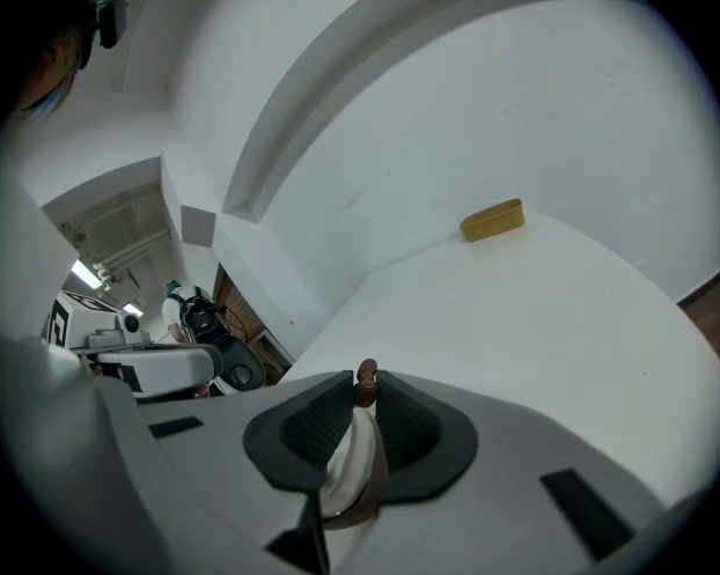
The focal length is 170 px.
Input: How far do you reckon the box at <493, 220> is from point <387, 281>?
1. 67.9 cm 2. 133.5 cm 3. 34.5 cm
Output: 3
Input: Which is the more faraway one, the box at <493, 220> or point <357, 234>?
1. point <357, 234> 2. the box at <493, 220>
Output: 1
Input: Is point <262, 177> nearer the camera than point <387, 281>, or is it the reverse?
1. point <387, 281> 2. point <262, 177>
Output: 1
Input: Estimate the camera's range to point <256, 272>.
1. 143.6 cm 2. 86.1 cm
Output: 2
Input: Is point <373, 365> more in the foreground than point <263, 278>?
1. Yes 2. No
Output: 1
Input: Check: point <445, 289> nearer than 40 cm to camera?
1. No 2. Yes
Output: 2
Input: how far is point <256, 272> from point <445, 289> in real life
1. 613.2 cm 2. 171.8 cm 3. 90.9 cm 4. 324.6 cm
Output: 3
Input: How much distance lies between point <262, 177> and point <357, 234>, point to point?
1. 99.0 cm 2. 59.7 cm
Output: 2
